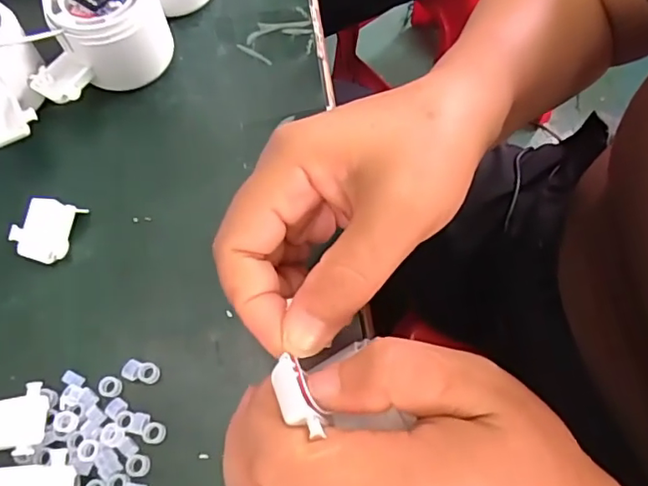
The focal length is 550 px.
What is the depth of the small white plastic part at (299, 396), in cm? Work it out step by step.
Opposite edges: (281, 355), (321, 439)
Real size ~ 3.0 cm
Size in pixels = sqrt((321 - 281)**2 + (439 - 355)**2) = 93 px
Depth = focal length * real size / size in pixels = 550 * 3.0 / 93 = 17.7 cm
